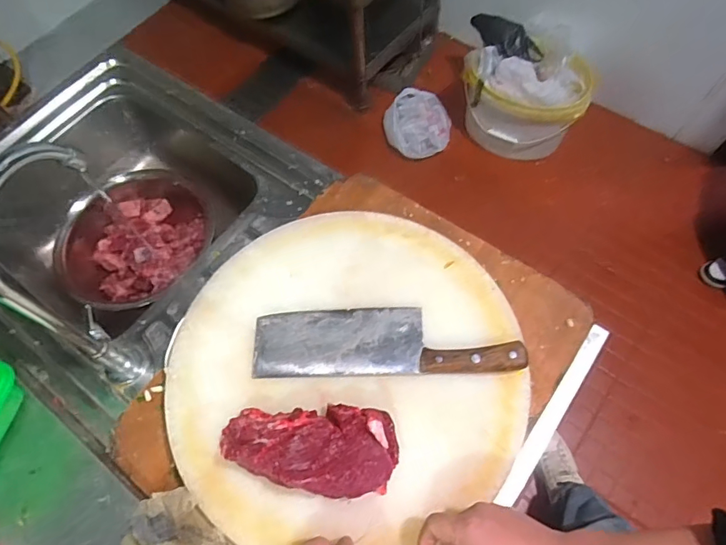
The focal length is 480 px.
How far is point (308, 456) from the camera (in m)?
0.464
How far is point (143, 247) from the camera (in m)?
0.762
